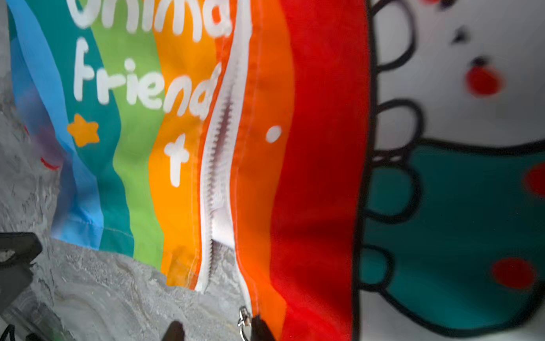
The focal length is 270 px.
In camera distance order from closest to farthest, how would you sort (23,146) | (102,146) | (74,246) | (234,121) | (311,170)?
(311,170) → (234,121) → (102,146) → (74,246) → (23,146)

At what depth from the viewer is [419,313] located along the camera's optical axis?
0.374 ft

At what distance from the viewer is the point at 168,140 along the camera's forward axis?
158 mm

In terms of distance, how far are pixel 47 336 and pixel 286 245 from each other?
0.476 metres

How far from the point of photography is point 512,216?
0.099 m

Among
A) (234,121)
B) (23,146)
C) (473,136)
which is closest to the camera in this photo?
(473,136)

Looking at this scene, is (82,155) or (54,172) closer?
(82,155)

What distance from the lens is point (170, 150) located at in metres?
0.155

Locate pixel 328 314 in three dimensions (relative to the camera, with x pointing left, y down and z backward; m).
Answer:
(-0.024, 0.061, -0.123)

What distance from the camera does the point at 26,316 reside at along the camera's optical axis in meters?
0.379

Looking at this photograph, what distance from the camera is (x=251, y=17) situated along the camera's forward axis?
137mm

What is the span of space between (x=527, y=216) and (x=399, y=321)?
0.053m

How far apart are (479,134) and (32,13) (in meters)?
0.235

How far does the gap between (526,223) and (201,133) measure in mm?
134

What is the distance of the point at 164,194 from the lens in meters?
0.166

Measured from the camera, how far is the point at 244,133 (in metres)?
0.144

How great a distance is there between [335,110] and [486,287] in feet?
0.262

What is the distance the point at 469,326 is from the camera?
11.0 centimetres

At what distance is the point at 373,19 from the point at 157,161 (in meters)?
0.129

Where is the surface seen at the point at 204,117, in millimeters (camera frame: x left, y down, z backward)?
(41, -29, -152)

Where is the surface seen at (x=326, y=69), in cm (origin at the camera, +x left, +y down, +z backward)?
(-2.3, -4.3, -13.0)

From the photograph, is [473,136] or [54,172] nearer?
[473,136]
